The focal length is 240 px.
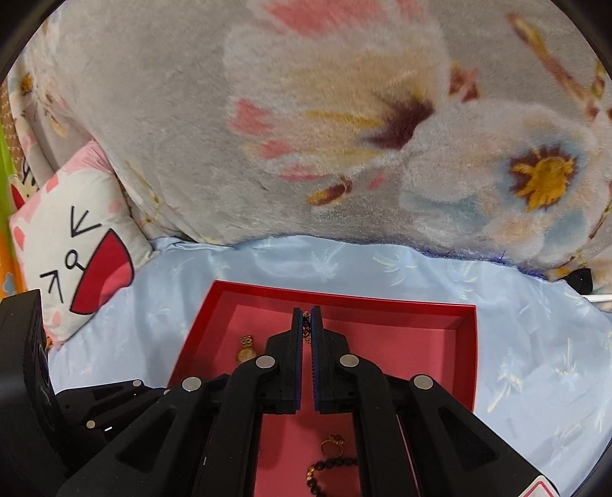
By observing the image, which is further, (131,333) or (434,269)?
(131,333)

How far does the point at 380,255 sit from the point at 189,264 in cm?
28.3

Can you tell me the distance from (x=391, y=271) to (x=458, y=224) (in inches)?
3.32

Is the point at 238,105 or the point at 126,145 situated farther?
the point at 126,145

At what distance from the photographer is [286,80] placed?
12.9 cm

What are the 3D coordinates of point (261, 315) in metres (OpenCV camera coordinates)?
(-0.049, 0.062, 0.246)

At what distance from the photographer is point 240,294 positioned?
23.7 centimetres

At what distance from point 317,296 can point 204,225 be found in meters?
0.242

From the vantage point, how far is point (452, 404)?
2.05 inches

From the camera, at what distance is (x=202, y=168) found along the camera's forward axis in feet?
0.785

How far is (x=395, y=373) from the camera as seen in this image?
175 mm

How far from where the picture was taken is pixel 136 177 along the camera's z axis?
298 millimetres

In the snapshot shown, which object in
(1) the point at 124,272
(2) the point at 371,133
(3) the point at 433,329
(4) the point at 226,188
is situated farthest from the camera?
(1) the point at 124,272

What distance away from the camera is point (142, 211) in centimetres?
41.4

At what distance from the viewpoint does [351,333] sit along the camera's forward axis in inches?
8.20

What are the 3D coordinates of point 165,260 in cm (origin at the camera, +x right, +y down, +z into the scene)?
(-25.4, 0.6, 37.1)

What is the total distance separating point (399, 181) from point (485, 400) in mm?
205
